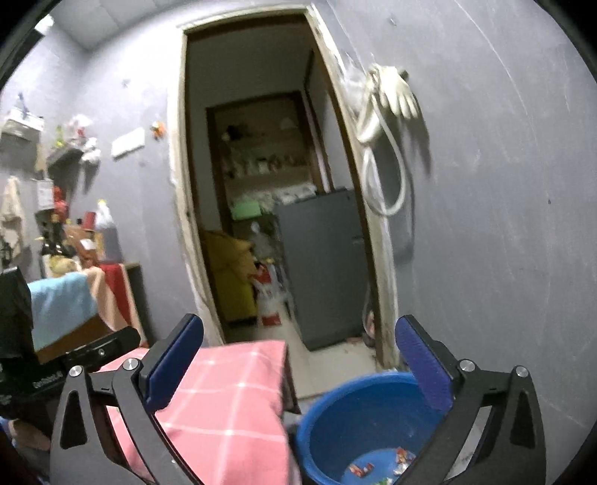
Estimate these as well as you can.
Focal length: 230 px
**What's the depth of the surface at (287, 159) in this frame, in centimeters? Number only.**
202.7

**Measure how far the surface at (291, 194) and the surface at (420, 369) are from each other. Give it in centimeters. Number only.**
205.8

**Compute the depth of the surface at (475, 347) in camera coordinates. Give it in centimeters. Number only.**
48.4

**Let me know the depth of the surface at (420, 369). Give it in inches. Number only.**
3.0

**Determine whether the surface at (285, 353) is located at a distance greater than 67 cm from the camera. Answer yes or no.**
No.

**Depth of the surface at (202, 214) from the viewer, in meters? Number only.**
1.920

